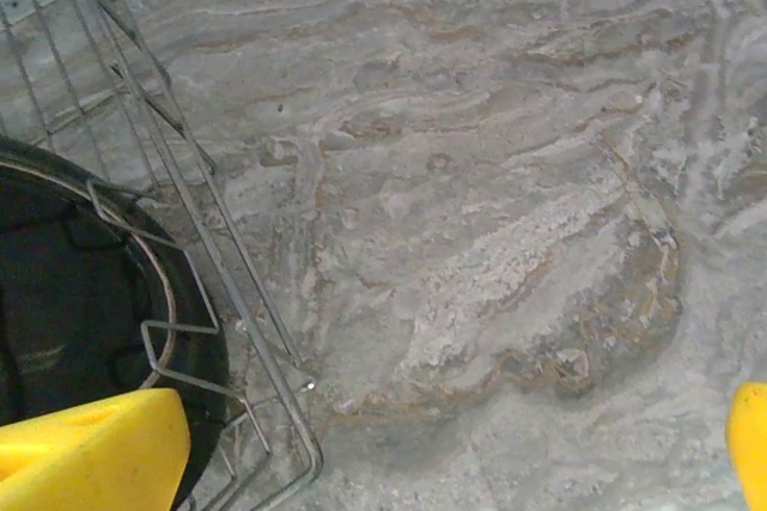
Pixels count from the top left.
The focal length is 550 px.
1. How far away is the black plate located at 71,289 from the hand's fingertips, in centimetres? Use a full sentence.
The black plate located at 71,289 lies roughly 25.3 cm from the fingertips.
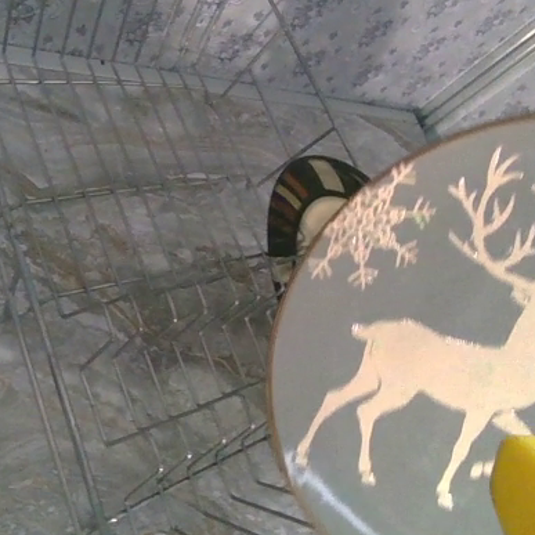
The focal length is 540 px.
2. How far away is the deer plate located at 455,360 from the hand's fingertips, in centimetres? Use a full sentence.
The deer plate located at 455,360 lies roughly 15.1 cm from the fingertips.
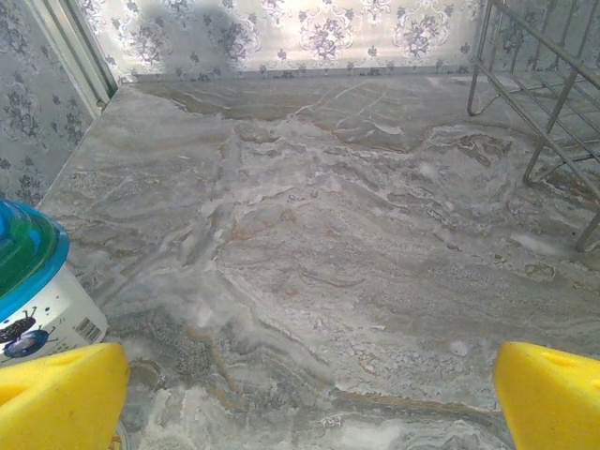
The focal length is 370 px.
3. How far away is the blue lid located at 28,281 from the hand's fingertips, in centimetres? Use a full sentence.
The blue lid located at 28,281 lies roughly 16.3 cm from the fingertips.
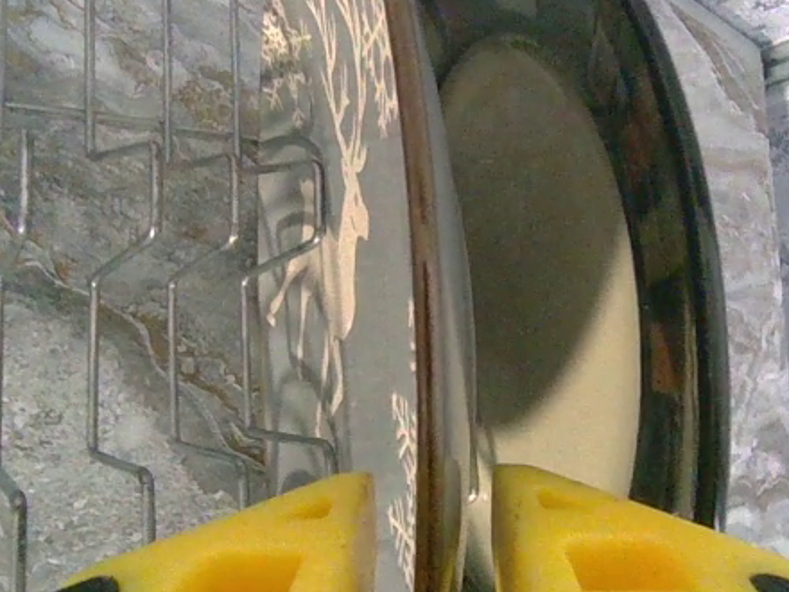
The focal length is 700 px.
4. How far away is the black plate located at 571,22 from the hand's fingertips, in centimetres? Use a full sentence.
The black plate located at 571,22 lies roughly 10.0 cm from the fingertips.
